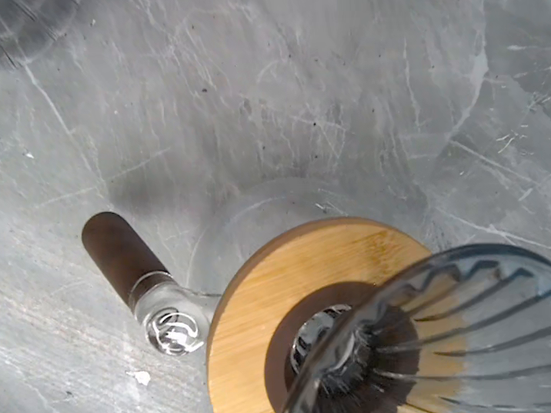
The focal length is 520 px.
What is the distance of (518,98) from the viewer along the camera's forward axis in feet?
1.027

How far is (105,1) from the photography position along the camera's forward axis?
0.269m

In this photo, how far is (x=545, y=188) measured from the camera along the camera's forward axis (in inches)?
12.85

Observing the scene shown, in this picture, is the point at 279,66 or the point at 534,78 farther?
the point at 534,78

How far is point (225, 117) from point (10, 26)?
0.341 ft

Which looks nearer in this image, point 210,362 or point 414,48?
point 210,362

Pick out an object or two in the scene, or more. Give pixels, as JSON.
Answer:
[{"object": "glass dripper", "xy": [462, 398]}]

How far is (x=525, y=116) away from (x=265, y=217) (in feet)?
0.570

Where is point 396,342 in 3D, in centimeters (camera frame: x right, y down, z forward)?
(4.6, 4.8, 18.9)

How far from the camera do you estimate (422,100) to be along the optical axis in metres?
0.303

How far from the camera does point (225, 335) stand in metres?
0.178

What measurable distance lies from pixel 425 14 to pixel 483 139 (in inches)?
3.10

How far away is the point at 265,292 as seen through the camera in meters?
0.178

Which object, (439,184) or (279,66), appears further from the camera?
(439,184)

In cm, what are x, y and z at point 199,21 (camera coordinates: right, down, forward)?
(-3.7, -8.9, 27.7)

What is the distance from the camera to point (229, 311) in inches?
6.97

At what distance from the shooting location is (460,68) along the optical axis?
0.304 metres

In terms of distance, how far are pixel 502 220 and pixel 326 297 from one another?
0.195 m
